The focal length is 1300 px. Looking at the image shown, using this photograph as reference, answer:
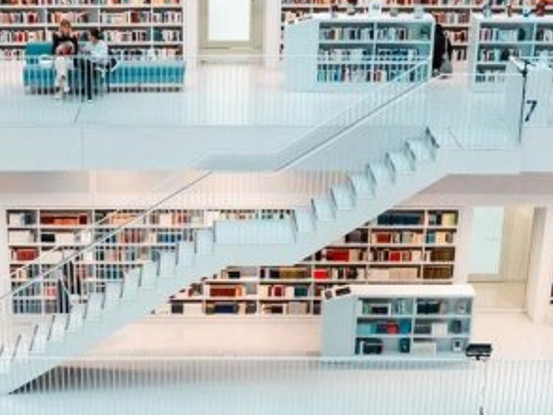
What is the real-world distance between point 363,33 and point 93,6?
10.8 ft

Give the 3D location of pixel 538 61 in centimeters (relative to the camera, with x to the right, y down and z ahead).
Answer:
(251, -139, 1252)

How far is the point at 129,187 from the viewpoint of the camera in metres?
14.5

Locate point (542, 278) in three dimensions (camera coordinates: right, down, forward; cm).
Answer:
(304, 81, 1480)

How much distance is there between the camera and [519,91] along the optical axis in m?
12.6

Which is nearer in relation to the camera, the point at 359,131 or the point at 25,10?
the point at 359,131

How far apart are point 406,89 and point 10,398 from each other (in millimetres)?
4926

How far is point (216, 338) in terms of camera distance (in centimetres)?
1452

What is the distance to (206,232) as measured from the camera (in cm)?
1222

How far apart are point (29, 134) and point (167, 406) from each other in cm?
300

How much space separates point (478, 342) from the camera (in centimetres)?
1423

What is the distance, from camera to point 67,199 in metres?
14.4

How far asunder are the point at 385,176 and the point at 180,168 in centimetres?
225

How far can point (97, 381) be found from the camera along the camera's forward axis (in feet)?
42.3

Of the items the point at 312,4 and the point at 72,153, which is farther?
the point at 312,4

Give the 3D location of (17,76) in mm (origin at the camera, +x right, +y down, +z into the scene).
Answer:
(-2896, -1461, 14782)

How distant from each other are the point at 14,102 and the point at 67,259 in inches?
71.7

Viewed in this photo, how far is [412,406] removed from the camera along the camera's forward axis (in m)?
12.5

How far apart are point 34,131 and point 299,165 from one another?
8.58ft

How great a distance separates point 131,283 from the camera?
41.1 feet
